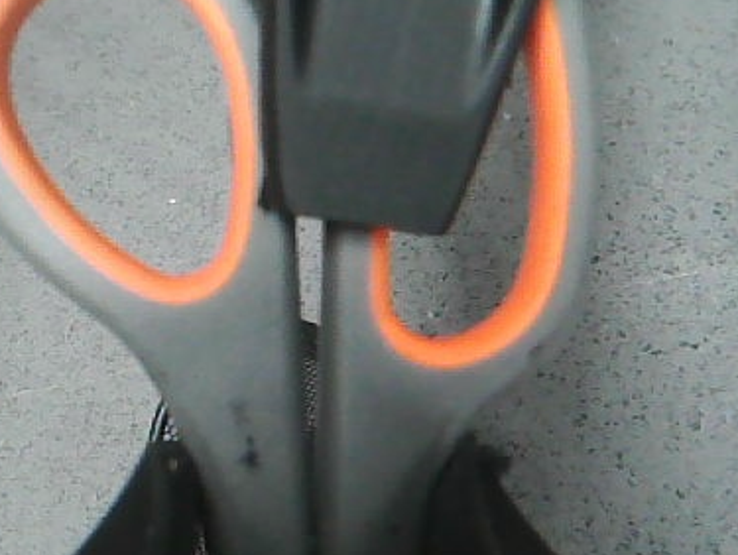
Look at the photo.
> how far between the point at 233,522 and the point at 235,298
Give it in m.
0.025
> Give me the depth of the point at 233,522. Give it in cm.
10.4
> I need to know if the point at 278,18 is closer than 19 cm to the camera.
yes
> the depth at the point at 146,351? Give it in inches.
3.8
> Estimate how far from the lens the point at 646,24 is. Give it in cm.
42.1
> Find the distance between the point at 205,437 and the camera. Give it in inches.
4.0
